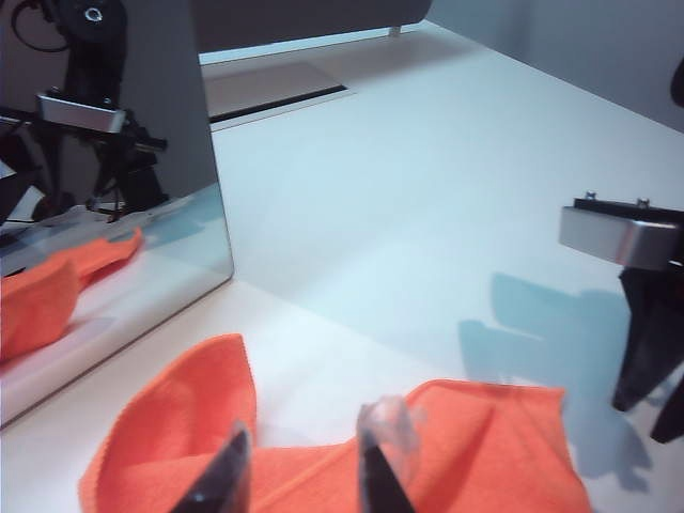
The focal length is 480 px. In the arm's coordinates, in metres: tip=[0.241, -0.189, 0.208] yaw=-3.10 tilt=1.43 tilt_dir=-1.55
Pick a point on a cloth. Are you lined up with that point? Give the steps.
Cloth: pixel (492, 450)
Spot straight below the gripper: below the image
Offset right in the image ~ 0.123 m
Offset up in the image ~ 0.117 m
Image right, in the arm's axes = (cos(yaw), sin(yaw)) = (cos(-3.10), sin(-3.10)) = (-0.999, -0.042)
Image up, in the arm's axes = (-sin(yaw), cos(yaw)) = (0.042, -0.999)
Move = offset right * image right + offset up * image up = 0.123 * (-0.999, -0.042) + 0.117 * (0.042, -0.999) = (-0.118, -0.122) m
Target = tip + move = (0.241, -0.189) + (-0.118, -0.122) = (0.123, -0.311) m
Length of the move = sqrt((-0.118)**2 + (-0.122)**2) = 0.170 m
Lined up (within 0.02 m)? 0.170 >= 0.02, so no
